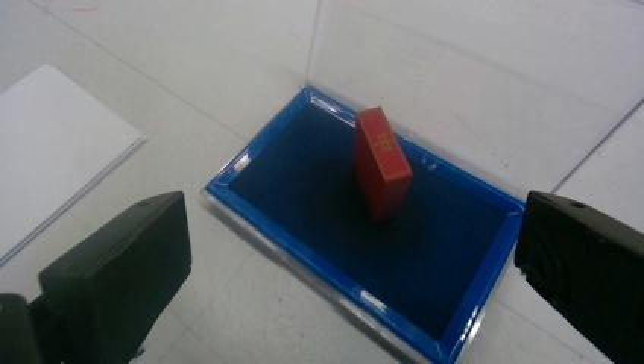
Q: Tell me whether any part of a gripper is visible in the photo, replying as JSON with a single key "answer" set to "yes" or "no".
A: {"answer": "yes"}
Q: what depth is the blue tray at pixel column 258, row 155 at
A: It's about 171 millimetres away.
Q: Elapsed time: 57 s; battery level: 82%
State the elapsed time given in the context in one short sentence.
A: The elapsed time is 57 s.
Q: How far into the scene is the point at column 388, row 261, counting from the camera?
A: It's about 142 millimetres away.
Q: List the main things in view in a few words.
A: Red block, blue tray, white sheets, black gripper fingers
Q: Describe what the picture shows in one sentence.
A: A red block with a gold marking stands in a blue tray on a pale surface, with black gripper fingers at the sides and a white stack to the left.
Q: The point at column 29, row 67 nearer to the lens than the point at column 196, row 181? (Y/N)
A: N
